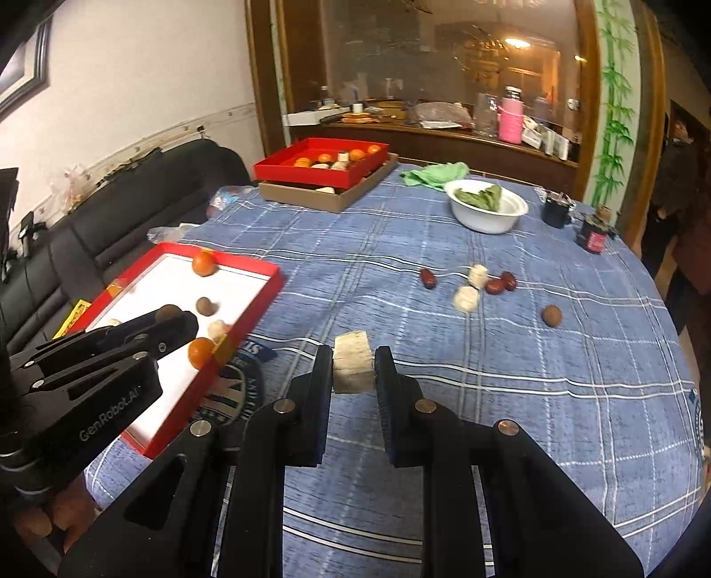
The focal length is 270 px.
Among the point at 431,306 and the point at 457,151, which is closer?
the point at 431,306

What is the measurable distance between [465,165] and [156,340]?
715 millimetres

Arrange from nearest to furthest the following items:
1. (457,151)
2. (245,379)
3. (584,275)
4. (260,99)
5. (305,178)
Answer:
(245,379)
(584,275)
(305,178)
(457,151)
(260,99)

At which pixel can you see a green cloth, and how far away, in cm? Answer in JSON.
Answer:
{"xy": [438, 174], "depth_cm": 56.8}

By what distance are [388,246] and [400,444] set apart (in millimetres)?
346

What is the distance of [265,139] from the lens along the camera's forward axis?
130.6 cm

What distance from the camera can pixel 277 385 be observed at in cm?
23.3

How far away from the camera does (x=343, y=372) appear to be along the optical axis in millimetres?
110

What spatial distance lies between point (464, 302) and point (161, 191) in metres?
1.26

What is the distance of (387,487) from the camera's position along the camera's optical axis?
0.16 meters

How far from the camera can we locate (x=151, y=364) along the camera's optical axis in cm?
8.5

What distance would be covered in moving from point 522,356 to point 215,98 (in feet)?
5.80

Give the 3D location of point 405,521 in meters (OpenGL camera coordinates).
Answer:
(0.038, -0.163, -0.138)

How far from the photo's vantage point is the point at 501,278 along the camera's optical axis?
31.8cm

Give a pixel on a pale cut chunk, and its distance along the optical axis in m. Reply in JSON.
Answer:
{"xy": [353, 369], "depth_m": 0.109}

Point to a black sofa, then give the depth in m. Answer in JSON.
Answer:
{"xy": [133, 208], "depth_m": 0.854}

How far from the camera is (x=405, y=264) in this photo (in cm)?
35.8

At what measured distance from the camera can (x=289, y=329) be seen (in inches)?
11.27

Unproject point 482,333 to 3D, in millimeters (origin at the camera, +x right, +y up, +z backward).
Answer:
(137, -46, -261)

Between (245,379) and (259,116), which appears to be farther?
(259,116)
